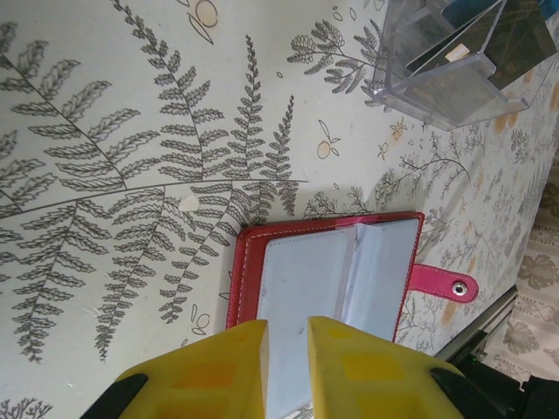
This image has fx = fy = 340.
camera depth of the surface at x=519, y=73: 7.6 inches.
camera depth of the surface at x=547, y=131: 18.7 inches.
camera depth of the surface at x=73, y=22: 3.1 inches.
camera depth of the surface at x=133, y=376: 2.5 inches.
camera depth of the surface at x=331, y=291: 6.7 inches.
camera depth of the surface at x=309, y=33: 5.1 inches.
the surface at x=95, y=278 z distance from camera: 3.8 inches.
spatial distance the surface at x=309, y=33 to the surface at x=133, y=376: 4.9 inches.
